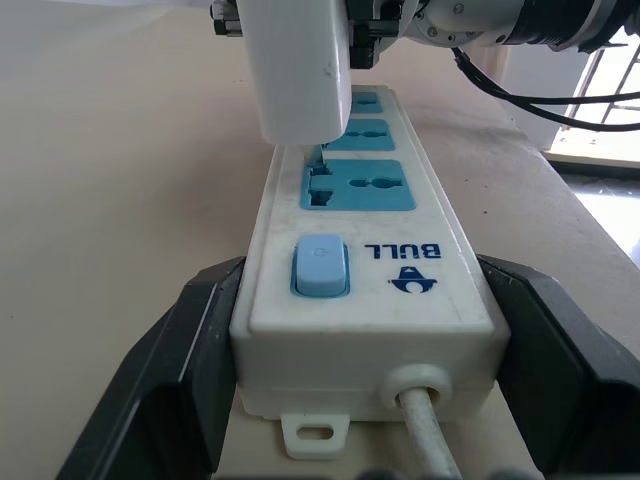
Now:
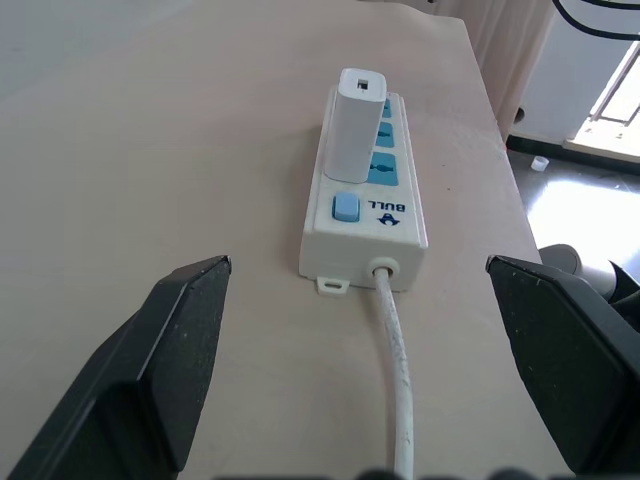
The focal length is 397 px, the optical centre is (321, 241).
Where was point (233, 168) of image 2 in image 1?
[142, 214]
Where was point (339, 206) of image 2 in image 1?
[305, 266]
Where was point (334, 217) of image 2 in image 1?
[297, 292]
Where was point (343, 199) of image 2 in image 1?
[313, 250]
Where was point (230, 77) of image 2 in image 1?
[155, 99]
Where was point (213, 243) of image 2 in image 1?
[84, 355]
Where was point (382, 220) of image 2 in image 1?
[400, 283]
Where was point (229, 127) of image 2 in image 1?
[145, 157]
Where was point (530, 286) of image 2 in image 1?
on the gripper
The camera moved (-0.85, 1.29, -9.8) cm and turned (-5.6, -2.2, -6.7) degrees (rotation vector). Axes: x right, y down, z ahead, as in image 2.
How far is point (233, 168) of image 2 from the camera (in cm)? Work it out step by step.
Match in image 1: (142, 214)
Lens distortion: small
Corrected for the turn = (142, 214) rotated by (5.6, 2.2, 6.7) degrees = (164, 156)
Disparity in x = 164 - 233 = -69 px
Pixels from centre = 164 - 321 = -157 px
Depth = (focal length * move right - pixels from centre * move ahead) / disparity = (397 * (-0.85) - (-157) * (-9.8)) / (-69) = (-337.45 - 1538.6) / (-69) = -1876.05 / (-69) = 27.2 cm
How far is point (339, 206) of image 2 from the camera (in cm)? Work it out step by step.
Match in image 1: (305, 266)
Lens distortion: small
Corrected for the turn = (305, 266) rotated by (5.6, 2.2, 6.7) degrees = (320, 226)
Disparity in y = 226 - 206 = 20 px
Pixels from centre = 226 - 241 = -15 px
Depth = (focal length * move down - pixels from centre * move ahead) / disparity = (397 * 1.29 - (-15) * (-9.8)) / 20 = (512.13 - 147) / 20 = 365.13 / 20 = 18.3 cm
